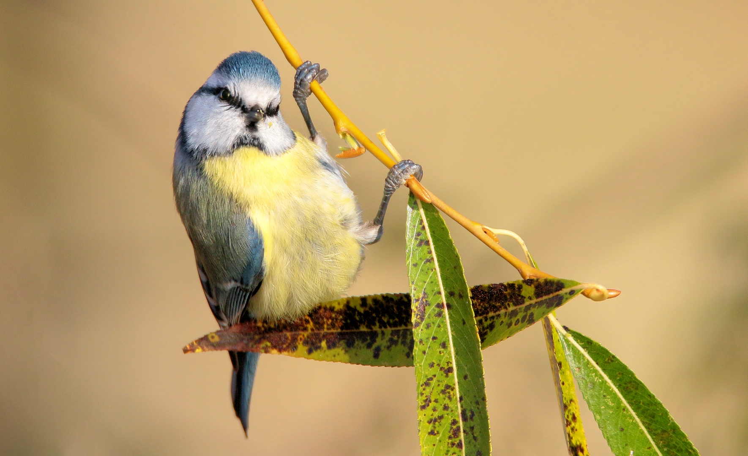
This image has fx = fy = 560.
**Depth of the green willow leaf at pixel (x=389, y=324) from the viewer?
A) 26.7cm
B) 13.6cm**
B

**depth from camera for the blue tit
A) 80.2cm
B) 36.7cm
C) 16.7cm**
C

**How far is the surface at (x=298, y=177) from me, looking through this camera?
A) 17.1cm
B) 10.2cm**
A

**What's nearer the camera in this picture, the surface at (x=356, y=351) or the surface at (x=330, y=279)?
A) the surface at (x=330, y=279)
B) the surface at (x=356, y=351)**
B

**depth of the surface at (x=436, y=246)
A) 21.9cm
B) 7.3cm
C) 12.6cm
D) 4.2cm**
C

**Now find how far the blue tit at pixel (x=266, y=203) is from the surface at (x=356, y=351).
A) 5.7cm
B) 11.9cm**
A

